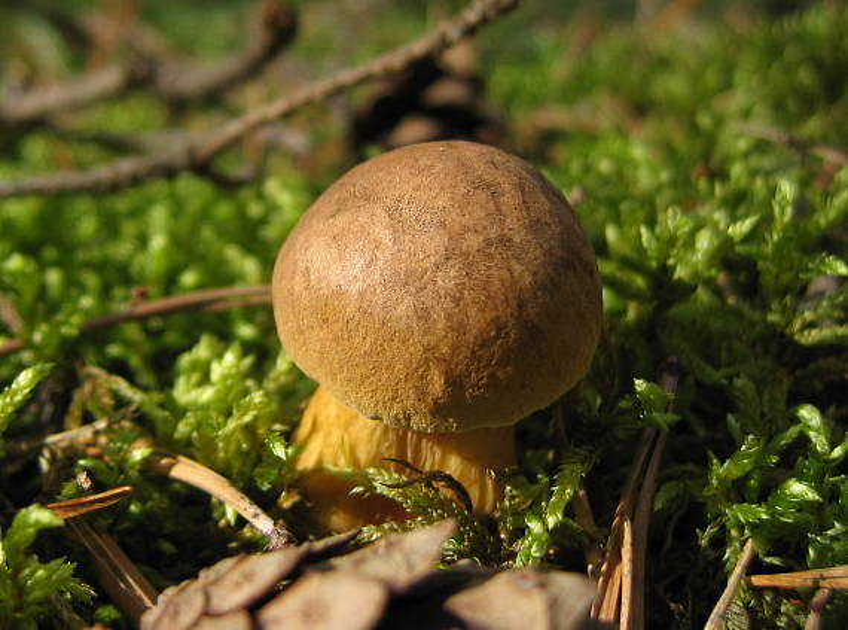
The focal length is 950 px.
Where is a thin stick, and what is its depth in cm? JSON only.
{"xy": [220, 493], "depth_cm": 8.9}
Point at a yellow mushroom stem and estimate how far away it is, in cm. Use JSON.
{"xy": [380, 444], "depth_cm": 9.1}
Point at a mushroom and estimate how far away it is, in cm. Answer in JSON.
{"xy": [433, 317], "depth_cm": 7.8}
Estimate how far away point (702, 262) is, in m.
0.10
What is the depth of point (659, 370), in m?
0.10
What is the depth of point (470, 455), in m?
0.09
